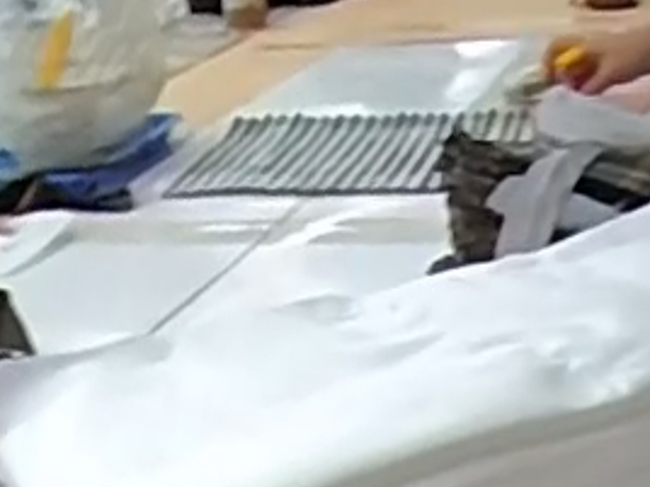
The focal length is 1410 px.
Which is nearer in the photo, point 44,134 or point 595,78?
point 44,134

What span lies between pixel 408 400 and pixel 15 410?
175mm

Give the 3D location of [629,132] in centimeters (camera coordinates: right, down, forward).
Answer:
(20.6, -7.6, 95.3)

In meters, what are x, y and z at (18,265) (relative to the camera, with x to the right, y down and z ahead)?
(-0.254, 0.018, 1.162)

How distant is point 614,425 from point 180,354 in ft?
0.665

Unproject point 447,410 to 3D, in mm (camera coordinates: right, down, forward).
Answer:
(52, 71, 595)

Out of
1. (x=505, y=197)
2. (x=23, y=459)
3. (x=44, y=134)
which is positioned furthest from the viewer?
(x=44, y=134)

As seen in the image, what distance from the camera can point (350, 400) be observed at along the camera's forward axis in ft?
1.995

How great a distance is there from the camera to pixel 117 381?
25.09 inches

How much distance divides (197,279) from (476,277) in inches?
18.06

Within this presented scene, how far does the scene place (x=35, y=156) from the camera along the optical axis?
1.337 m

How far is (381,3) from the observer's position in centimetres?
254.9

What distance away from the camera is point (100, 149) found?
1.338 m

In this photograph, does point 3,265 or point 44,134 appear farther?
point 44,134

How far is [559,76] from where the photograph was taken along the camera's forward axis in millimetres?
1493

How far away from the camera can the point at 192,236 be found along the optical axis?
1149 mm

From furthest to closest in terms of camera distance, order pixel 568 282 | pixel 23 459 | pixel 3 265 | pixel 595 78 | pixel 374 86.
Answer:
pixel 374 86
pixel 595 78
pixel 3 265
pixel 568 282
pixel 23 459

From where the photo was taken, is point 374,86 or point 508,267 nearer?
point 508,267

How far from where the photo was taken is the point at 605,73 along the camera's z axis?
1.448m

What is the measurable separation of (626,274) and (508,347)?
4.56 inches

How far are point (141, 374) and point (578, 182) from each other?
392mm

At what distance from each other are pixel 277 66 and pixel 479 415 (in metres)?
1.526

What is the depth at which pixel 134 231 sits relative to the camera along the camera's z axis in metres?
1.169
